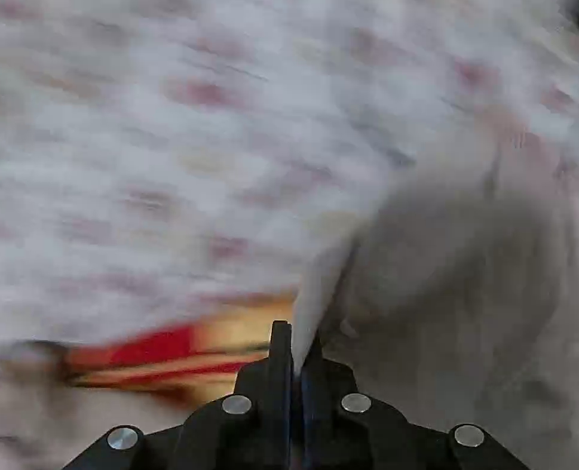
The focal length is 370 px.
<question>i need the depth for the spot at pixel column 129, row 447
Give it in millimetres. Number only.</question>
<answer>61</answer>
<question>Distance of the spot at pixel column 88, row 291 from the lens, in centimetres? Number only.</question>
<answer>28.6</answer>
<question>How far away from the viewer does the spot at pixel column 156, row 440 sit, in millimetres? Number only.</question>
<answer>68</answer>
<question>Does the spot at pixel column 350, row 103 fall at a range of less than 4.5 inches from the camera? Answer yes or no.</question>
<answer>no</answer>
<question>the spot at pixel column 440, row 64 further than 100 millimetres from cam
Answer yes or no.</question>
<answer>yes</answer>
